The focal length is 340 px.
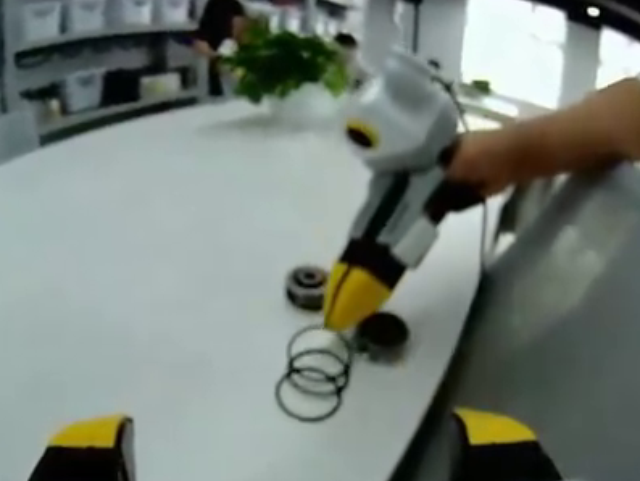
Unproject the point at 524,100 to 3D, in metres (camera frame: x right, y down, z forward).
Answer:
(2.936, -1.986, 3.970)

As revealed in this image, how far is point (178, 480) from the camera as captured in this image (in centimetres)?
14.9

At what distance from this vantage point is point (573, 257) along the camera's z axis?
239 millimetres

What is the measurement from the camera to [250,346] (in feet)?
0.82

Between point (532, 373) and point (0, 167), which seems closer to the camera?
point (532, 373)

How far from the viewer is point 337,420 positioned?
200mm

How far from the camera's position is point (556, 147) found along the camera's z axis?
0.778 feet

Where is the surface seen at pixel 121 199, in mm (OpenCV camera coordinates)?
(-302, -67, 464)

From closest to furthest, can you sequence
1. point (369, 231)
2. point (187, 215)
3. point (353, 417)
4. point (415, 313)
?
point (353, 417), point (369, 231), point (415, 313), point (187, 215)

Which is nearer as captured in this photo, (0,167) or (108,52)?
(0,167)

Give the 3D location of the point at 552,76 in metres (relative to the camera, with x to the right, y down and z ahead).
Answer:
(3.285, -2.294, 3.591)

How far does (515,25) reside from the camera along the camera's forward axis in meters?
3.61

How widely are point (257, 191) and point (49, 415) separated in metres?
0.41

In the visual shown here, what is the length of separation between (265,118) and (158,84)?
1809mm

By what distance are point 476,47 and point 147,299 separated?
211.17 inches

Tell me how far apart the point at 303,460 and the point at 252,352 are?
0.09m

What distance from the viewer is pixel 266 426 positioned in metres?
0.19

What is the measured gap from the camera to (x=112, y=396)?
0.19 m

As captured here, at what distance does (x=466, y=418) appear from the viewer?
3.72 inches

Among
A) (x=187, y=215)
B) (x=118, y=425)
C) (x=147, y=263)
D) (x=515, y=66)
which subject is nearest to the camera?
(x=118, y=425)

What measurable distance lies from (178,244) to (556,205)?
1.369 ft

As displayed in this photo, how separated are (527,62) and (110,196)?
524.3 cm

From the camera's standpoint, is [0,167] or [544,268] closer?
[544,268]
